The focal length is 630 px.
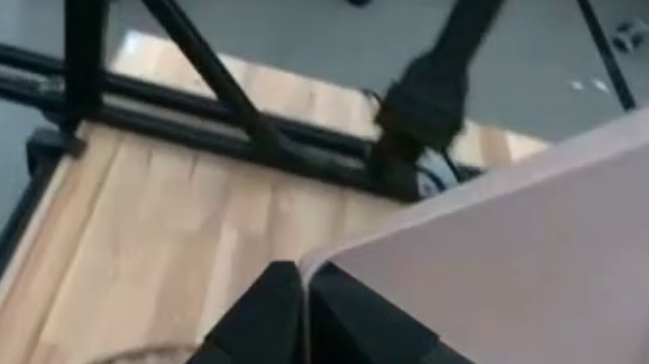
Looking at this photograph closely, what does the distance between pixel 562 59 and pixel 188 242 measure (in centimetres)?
257.3

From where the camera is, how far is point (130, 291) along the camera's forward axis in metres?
0.56

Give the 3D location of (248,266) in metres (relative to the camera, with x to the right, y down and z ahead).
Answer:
(-0.077, 0.085, 0.625)

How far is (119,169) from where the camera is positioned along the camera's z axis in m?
0.65

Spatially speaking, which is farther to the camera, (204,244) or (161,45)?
(161,45)

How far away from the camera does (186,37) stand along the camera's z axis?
604 mm

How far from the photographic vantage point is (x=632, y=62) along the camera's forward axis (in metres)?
3.00

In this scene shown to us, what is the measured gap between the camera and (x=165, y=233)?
61.9cm

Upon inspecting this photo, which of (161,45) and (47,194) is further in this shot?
(161,45)

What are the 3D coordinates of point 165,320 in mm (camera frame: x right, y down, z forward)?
(-145, 126, 557)

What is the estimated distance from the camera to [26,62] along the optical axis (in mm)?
682

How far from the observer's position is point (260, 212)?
67.5 centimetres

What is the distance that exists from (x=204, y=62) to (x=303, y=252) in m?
0.22

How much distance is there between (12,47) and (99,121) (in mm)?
141

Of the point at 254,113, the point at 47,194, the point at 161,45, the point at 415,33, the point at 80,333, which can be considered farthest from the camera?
the point at 415,33

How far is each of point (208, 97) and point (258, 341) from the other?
69.7 centimetres

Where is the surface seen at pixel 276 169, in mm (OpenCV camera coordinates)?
(-58, -14, 721)

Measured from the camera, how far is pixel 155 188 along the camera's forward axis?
0.65 m

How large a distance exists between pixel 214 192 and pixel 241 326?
60.7 cm

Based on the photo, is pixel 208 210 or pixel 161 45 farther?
pixel 161 45

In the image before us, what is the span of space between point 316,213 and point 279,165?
0.237 feet

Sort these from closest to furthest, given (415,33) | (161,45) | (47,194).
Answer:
(47,194) → (161,45) → (415,33)

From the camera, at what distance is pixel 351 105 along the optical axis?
0.84 m
